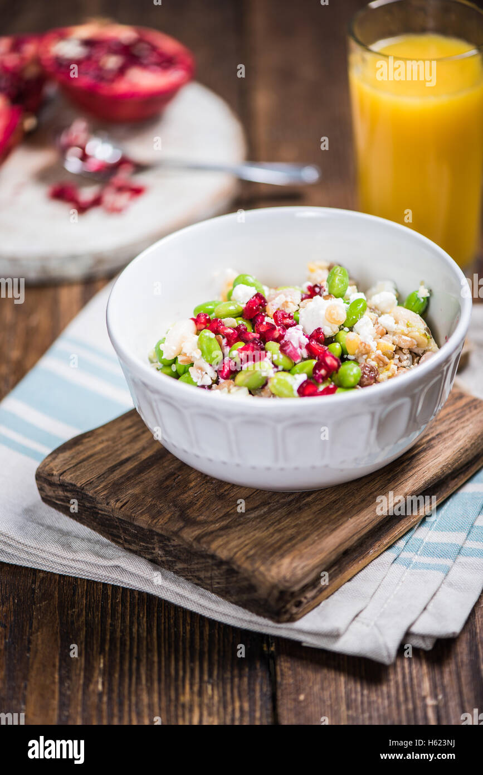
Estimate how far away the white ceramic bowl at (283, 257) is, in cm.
82.0
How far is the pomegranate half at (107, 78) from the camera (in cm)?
107.0
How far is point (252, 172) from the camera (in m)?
1.06
